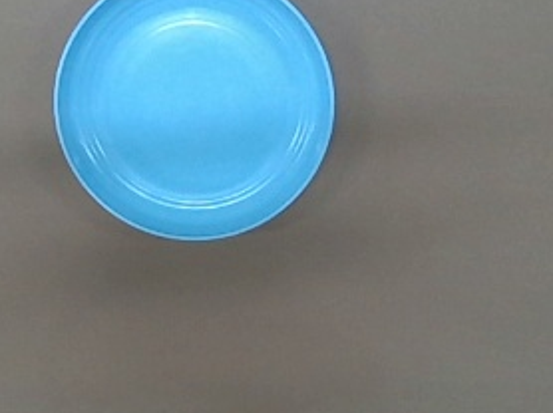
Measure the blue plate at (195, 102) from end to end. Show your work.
True span ≈ 19.9 cm
Edges: (95, 3), (293, 201)
Span in pixels = √((293 - 95)² + (201 - 3)²) = 280 px
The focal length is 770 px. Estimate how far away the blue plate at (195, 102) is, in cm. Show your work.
Distance from the camera = focal length · true span / span in pixels = 770 · 19.9 / 280 = 54.7 cm
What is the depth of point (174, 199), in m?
0.57
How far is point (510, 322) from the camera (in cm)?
59.4
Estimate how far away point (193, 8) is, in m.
0.55
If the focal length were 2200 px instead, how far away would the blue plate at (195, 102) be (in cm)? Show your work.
Distance from the camera = focal length · true span / span in pixels = 2200 · 19.9 / 280 = 156.4 cm
